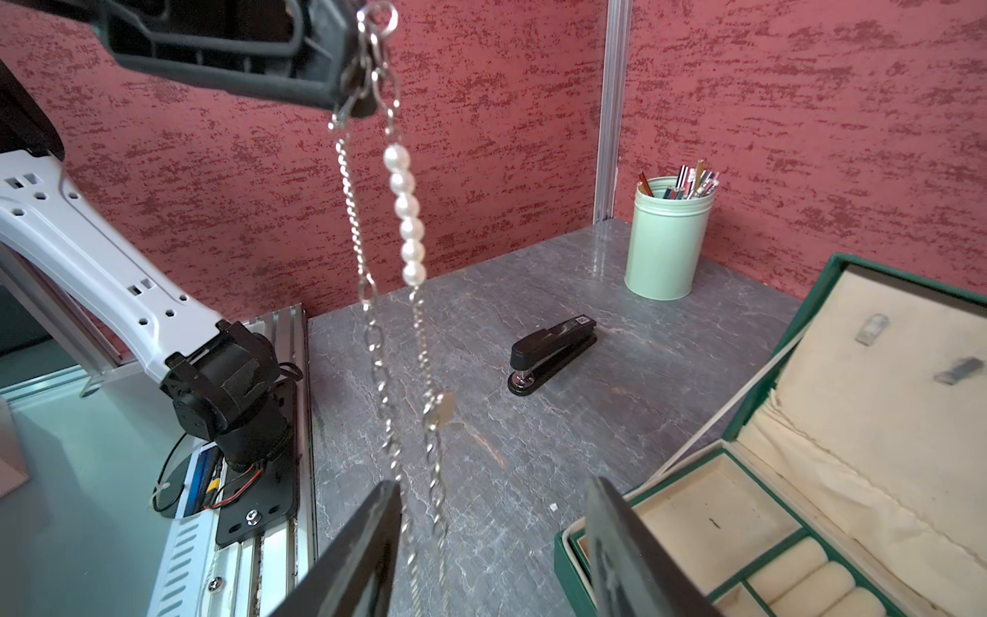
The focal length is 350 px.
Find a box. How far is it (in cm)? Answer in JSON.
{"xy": [820, 515], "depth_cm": 25.2}
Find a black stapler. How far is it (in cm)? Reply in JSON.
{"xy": [546, 350], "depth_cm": 43.2}
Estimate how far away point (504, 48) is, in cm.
62.7
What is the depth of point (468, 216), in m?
0.740
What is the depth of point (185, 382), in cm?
30.6
